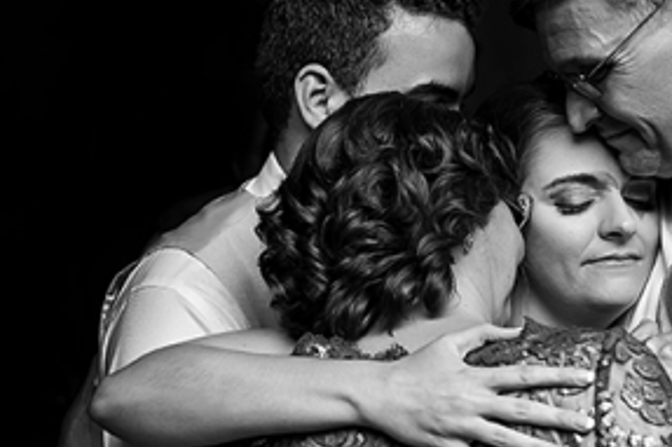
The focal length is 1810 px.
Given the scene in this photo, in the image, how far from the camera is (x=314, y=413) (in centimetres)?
223

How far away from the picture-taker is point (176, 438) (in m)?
2.34

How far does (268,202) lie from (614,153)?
0.63 meters

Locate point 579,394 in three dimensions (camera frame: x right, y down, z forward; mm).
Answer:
(285, 200, 2107)

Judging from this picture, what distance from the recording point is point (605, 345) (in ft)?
7.03

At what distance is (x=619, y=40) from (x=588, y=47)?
0.17 feet

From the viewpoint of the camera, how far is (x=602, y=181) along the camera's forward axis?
9.55 feet

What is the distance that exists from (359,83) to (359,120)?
74 centimetres

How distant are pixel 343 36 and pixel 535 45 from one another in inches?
78.2

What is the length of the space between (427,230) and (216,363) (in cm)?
33

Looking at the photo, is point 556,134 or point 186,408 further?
point 556,134

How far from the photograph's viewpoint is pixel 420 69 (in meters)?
3.19

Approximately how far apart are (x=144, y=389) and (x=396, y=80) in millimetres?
969

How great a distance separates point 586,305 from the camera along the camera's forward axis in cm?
292

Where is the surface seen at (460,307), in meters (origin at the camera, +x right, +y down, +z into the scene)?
(0.16, 0.11, 2.37)

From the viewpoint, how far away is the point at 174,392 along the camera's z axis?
93.0 inches

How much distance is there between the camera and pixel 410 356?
7.32ft

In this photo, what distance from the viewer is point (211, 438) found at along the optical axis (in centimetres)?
231

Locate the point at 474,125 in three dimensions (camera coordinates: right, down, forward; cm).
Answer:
(19, -13, 246)
